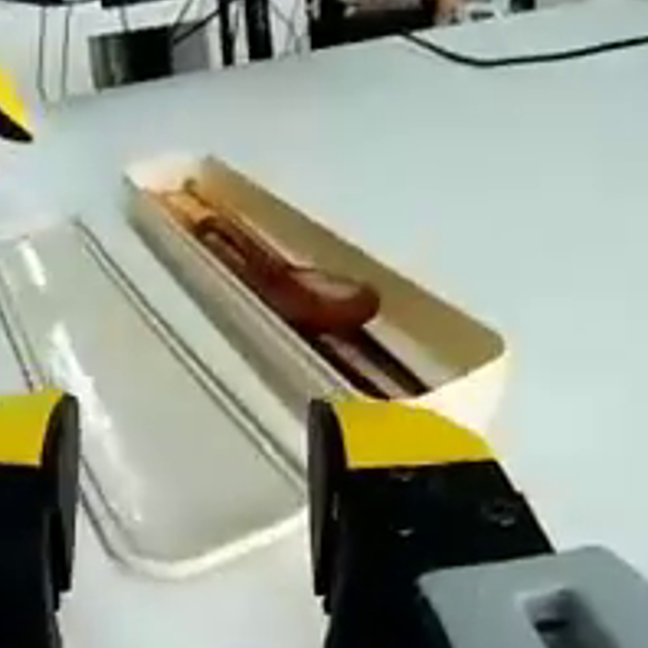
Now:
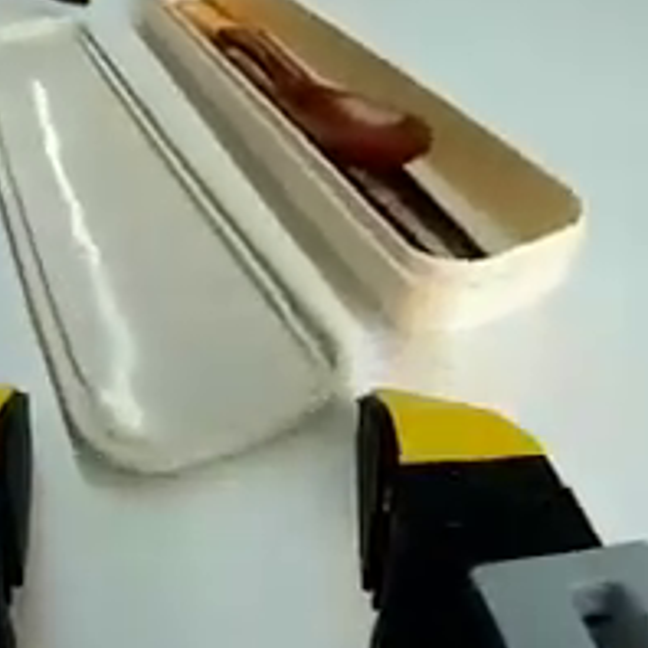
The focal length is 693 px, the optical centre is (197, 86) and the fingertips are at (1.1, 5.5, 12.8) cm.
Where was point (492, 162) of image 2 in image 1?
[432, 314]
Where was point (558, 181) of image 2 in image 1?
[484, 324]
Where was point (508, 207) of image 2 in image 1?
[448, 349]
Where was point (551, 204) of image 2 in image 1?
[481, 342]
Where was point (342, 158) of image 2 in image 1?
[308, 328]
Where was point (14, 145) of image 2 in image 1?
[30, 330]
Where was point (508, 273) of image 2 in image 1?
[450, 402]
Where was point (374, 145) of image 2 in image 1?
[335, 313]
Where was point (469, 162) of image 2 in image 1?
[414, 316]
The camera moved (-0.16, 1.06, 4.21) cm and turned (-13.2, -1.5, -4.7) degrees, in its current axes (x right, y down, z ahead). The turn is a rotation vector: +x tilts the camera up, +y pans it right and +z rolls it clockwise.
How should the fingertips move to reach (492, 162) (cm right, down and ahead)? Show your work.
Match in image 1: (432, 314)
Lens distortion: large, but it mostly cancels out here
With the camera's turn undone = (432, 314) rotated by (13.2, 1.5, 4.7) degrees = (428, 166)
Shift in x = 428 − 492 = -64 px
Pixels from centre = 428 − 197 = 231 px
Depth = (focal length × move right − pixels from centre × move ahead) ÷ shift = (693 × (-0.16) − 231 × 4.21) ÷ (-64) = (-110.88 − 972.51) ÷ (-64) = -1083.39 ÷ (-64) = 16.9 cm
Right of the camera ≈ 7.7 cm
Down from the camera ≈ 2.0 cm
From the fingertips = (right, down, depth) − fingertips = (7.7, 2.0, 16.9) − (1.1, 5.5, 12.8) = (6.6, -3.5, 4.1) cm
If I closed now, would that point be between the fingertips? no
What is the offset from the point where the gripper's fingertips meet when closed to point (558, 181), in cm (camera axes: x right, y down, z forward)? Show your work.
Match in image 1: (484, 324)
Lens distortion: large, but it mostly cancels out here
With the camera's turn undone = (484, 324) rotated by (13.2, 1.5, 4.7) degrees = (476, 180)
Shift in x = 476 − 558 = -82 px
Pixels from centre = 476 − 197 = 279 px
Depth = (focal length × move right − pixels from centre × move ahead) ÷ shift = (693 × (-0.16) − 279 × 4.21) ÷ (-82) = (-110.88 − 1174.59) ÷ (-82) = -1285.47 ÷ (-82) = 15.7 cm
Right of the camera ≈ 9.2 cm
Down from the camera ≈ 2.4 cm
From the fingertips = (right, down, depth) − fingertips = (9.2, 2.4, 15.7) − (1.1, 5.5, 12.8) = (8.1, -3.1, 2.9) cm
If I closed now, would that point be between the fingertips? no
